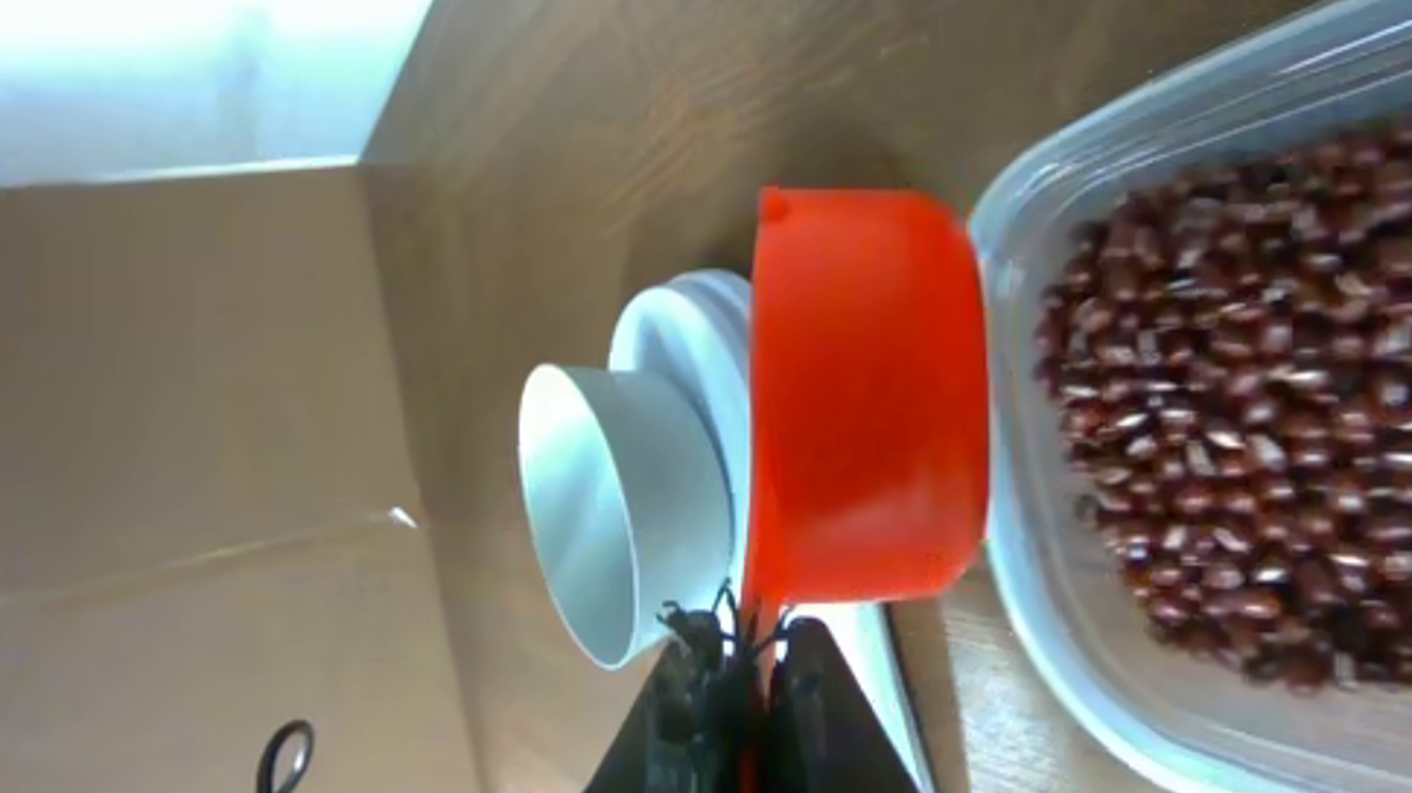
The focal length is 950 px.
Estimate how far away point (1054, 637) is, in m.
0.18
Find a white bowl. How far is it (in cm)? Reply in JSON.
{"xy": [619, 465], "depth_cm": 32.5}
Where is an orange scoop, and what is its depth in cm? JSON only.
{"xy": [867, 275], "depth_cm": 10.6}
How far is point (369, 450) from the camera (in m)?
1.09
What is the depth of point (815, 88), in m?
0.34
